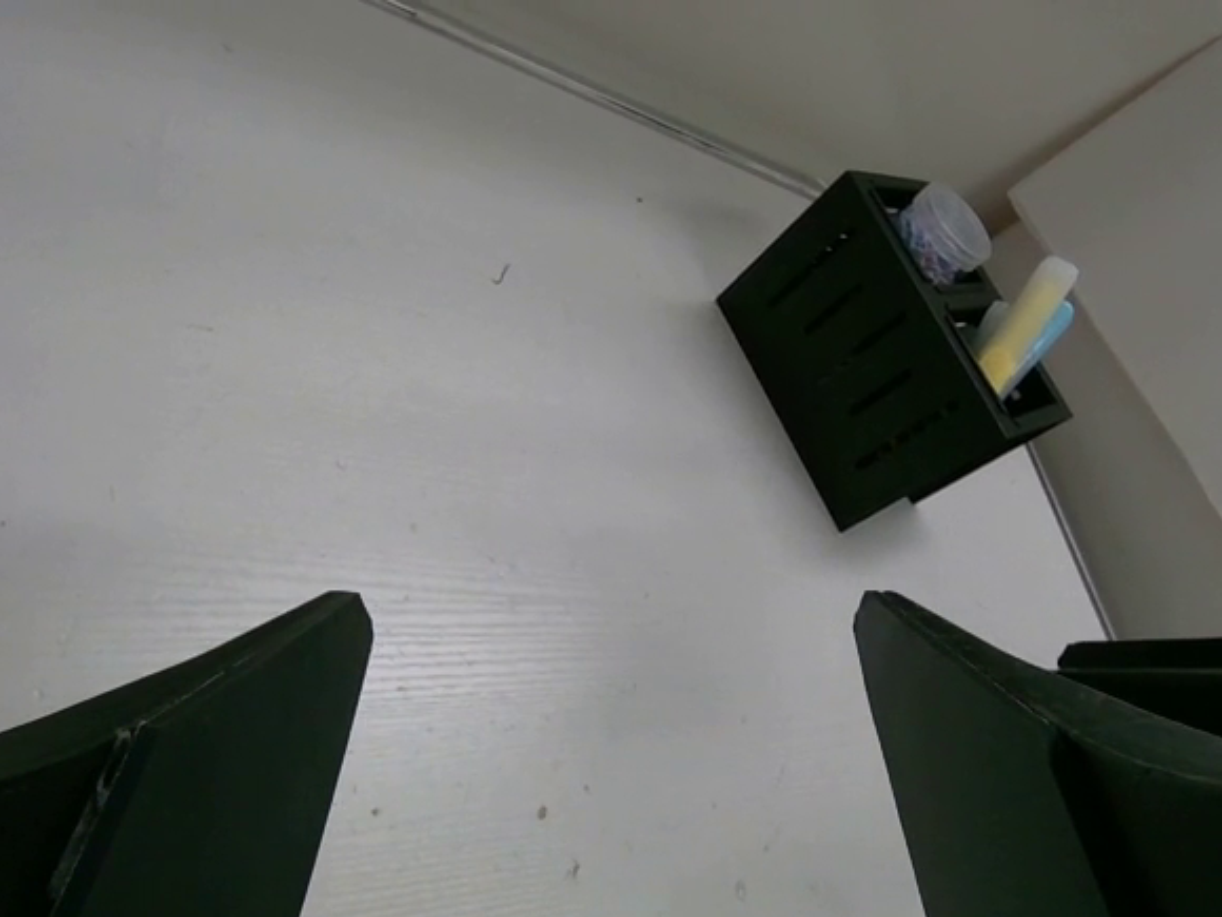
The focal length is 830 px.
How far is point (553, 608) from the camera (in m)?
0.388
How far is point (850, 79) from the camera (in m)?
0.680
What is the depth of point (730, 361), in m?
0.557
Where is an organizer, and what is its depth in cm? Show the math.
Location: (885, 405)
Edges: (808, 209), (958, 478)
Size in pixels = sqrt((958 - 808)^2 + (478 - 209)^2) = 308 px
Actual size: about 18.9 cm
Depth = focal length * actual size / size in pixels = 830 * 18.9 / 308 = 50.9 cm
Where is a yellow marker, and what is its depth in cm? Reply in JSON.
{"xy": [1050, 283], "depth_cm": 48.8}
